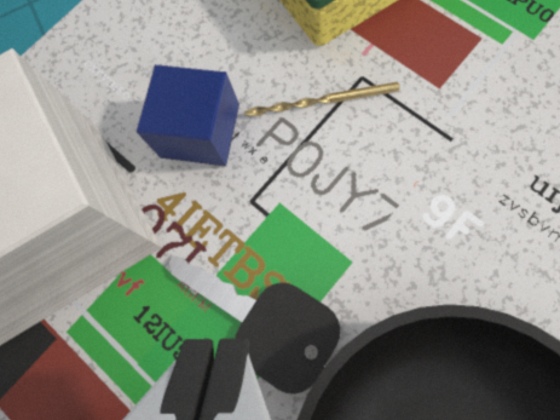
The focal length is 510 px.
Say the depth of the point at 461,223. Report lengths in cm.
about 15.8 centimeters

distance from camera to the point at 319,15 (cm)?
about 16.1 centimeters

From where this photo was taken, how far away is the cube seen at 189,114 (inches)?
about 6.0 inches

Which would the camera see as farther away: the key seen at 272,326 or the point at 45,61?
the point at 45,61

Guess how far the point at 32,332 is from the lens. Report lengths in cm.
about 16.5 centimeters

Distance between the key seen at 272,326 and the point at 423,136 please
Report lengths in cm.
about 7.9 centimeters

